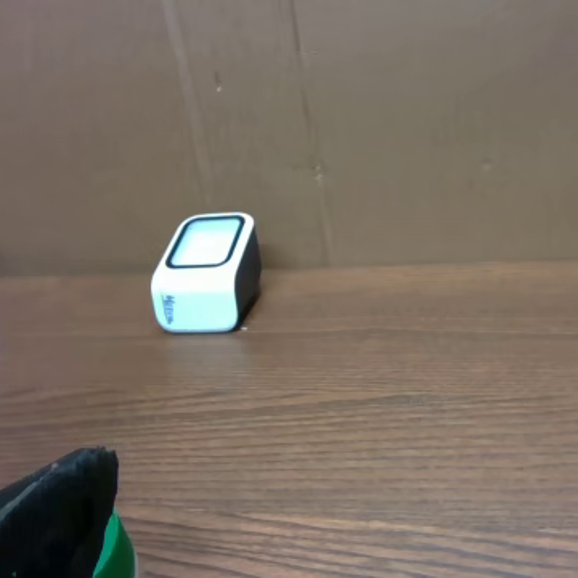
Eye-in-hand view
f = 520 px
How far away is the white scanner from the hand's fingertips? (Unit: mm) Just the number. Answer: 447
